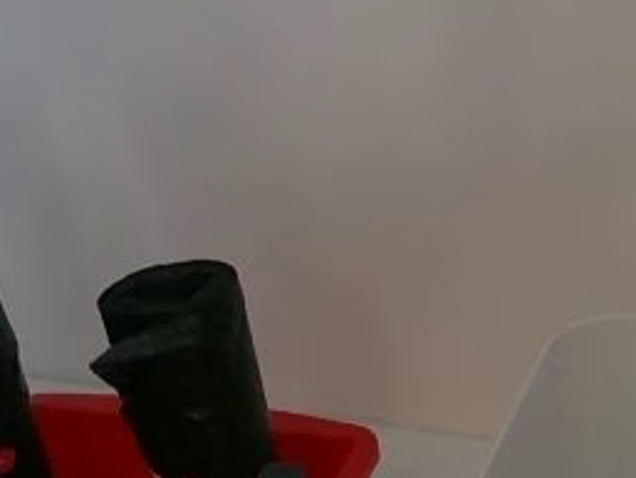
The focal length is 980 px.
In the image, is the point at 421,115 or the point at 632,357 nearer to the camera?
the point at 632,357

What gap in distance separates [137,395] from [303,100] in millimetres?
180

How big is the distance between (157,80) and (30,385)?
0.230 metres

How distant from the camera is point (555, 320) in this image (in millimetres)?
463

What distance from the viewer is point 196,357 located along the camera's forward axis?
337 mm

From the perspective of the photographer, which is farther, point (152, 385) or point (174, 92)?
point (174, 92)

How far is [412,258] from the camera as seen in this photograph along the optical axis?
19.01 inches

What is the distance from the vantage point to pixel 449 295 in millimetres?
483

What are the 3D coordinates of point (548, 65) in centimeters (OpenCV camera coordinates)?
(9.9, -7.5, 40.9)

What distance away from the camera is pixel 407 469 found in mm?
504

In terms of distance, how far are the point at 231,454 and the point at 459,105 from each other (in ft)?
0.599

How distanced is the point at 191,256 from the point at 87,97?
3.85 inches

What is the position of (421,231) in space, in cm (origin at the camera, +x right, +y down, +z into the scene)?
(5.1, -0.4, 47.3)

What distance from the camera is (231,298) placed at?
0.343 meters

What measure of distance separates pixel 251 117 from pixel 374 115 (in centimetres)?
6.6

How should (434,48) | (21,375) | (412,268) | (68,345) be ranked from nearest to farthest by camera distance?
(21,375) < (434,48) < (412,268) < (68,345)

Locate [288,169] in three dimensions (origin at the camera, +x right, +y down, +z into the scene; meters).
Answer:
(-0.014, -0.035, 0.491)

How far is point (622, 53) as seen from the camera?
392 millimetres

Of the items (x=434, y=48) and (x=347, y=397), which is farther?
(x=347, y=397)

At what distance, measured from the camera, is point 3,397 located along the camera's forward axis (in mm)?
389

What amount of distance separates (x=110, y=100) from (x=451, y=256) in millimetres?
193

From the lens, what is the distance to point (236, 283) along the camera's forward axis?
34.6cm

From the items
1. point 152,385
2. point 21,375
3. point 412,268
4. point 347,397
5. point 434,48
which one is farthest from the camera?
point 347,397
